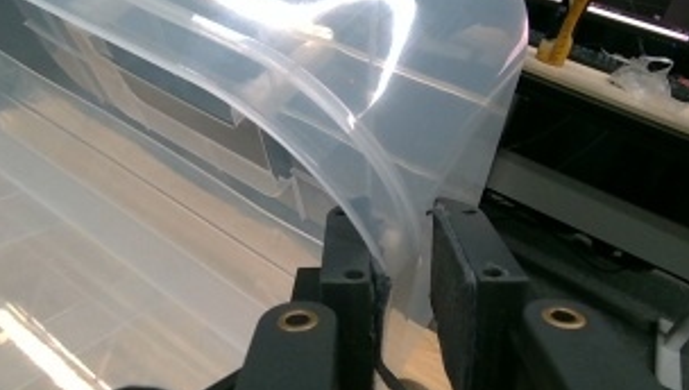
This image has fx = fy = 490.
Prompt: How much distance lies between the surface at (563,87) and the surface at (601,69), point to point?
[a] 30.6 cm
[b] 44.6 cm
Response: a

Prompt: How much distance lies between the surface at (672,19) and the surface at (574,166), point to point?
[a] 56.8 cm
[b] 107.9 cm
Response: a

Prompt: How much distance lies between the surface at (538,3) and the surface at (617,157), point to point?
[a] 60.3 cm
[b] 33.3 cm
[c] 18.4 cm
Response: a

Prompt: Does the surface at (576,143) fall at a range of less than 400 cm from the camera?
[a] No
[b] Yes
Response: b

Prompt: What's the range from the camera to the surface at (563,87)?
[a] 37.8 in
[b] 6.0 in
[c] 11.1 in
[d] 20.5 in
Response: a

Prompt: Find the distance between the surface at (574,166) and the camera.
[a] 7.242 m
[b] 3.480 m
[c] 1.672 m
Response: c

